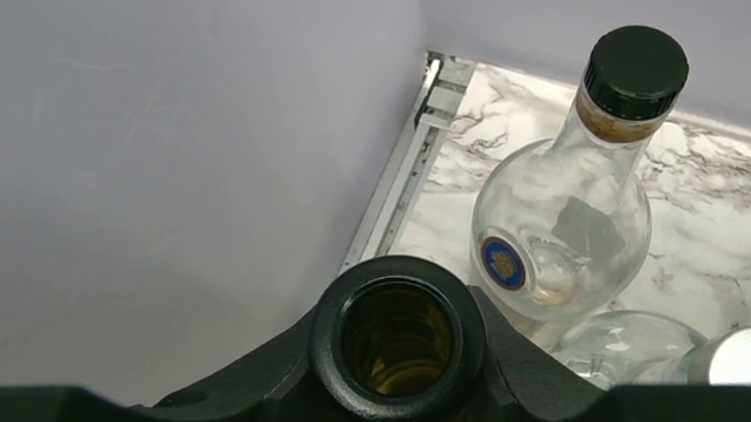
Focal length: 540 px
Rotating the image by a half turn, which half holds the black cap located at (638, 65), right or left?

left

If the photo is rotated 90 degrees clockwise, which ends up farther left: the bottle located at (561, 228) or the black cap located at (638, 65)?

the bottle

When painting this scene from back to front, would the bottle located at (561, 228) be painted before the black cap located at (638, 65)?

yes

